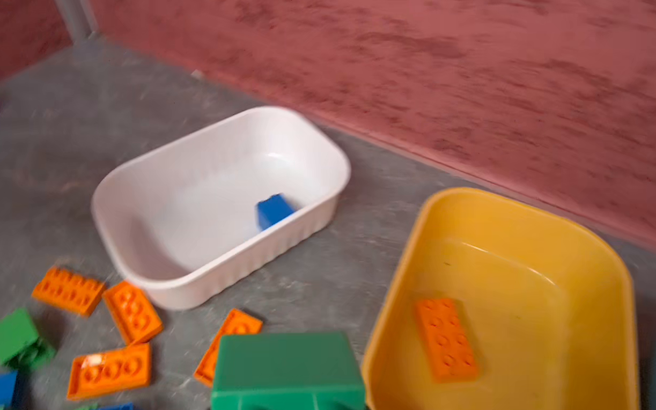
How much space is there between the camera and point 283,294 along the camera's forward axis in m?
0.36

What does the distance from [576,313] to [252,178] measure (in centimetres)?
35.5

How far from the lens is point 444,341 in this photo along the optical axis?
1.023 feet

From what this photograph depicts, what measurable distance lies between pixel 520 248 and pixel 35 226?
53.2 centimetres

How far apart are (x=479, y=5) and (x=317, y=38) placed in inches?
7.62

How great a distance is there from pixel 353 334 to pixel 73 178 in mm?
401

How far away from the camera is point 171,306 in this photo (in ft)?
1.04

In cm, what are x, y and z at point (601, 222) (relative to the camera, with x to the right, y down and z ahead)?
(31.1, 2.1, 46.4)

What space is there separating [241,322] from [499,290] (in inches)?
9.86

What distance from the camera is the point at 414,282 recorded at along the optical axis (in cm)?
36.6

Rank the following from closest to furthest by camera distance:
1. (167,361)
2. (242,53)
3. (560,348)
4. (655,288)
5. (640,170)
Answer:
(167,361) < (560,348) < (655,288) < (640,170) < (242,53)

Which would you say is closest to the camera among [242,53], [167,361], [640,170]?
[167,361]

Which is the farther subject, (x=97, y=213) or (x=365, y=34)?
(x=365, y=34)

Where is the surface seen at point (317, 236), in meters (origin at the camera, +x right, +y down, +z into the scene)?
(-0.014, 0.033, 0.406)

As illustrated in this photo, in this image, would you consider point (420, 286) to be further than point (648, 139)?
No

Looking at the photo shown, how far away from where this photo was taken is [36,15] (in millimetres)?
626

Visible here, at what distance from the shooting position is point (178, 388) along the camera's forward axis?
29.0 centimetres

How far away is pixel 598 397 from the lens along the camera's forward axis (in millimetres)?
278

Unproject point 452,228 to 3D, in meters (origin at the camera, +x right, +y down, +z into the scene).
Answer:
(0.126, 0.024, 0.396)

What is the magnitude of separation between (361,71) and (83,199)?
0.39 metres

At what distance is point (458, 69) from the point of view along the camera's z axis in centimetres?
43.7

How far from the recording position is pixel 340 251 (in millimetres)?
395
